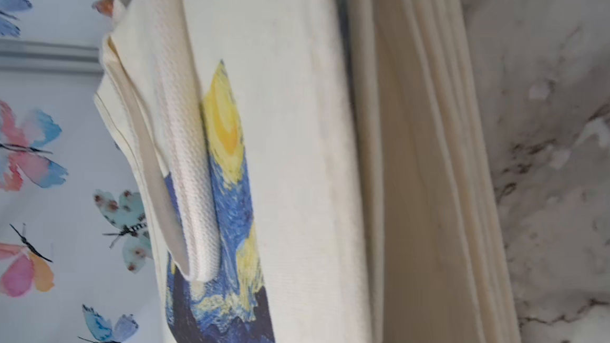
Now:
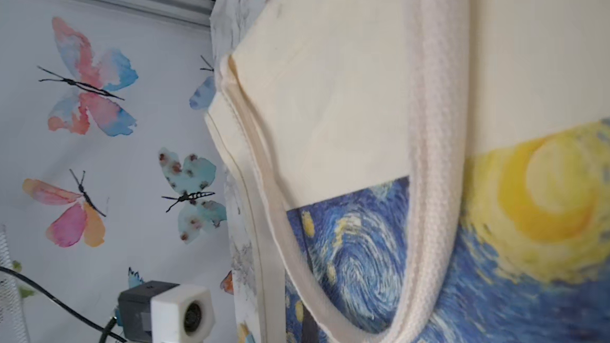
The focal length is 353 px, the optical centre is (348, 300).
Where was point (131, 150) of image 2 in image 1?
[66, 197]
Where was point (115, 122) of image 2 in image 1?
[47, 174]
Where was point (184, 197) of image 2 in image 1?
[124, 231]
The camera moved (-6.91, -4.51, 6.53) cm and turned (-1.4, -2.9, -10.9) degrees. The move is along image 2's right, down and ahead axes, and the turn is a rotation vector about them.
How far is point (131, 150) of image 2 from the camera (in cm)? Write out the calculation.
Match in image 1: (66, 197)
Lens distortion: small, but non-square pixels can throw off triangulation
Estimated depth ~ 57.7 cm
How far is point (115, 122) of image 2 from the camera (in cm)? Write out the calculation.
Match in image 1: (47, 174)
Lens distortion: small, but non-square pixels can throw off triangulation
Estimated depth ~ 56.0 cm
